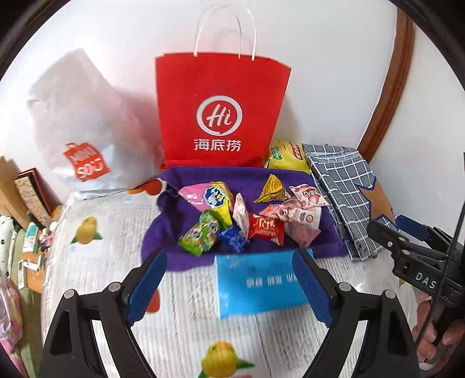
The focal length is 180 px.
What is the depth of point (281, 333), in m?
0.215
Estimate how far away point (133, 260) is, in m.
0.265
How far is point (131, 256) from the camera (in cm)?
26.8
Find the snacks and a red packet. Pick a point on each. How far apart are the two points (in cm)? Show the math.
Snacks: pixel (244, 216), depth ≈ 29.2 cm
Red packet: pixel (266, 228), depth ≈ 31.2 cm
Gap across the image ≈ 4.7 cm
Depth gap = 31.2 - 29.2 = 2.0 cm
Total distance = √(gap across the image² + depth gap²) = √(4.7² + 2.0²) = 5.1 cm
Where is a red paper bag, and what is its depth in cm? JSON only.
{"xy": [218, 110], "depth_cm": 29.2}
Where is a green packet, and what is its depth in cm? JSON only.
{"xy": [199, 234], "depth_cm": 26.4}
